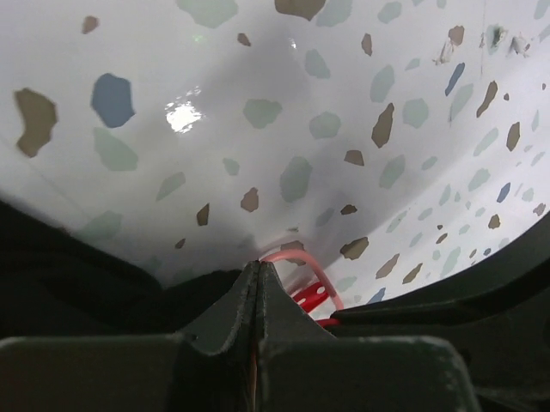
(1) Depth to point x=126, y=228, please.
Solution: 12.3 cm.
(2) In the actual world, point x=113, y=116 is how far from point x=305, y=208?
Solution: 8.9 cm.
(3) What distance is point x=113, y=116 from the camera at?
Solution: 10.4 cm.
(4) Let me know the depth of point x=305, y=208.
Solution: 15.9 cm.
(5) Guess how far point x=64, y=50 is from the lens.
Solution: 9.1 cm.
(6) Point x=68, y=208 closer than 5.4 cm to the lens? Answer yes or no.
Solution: No.
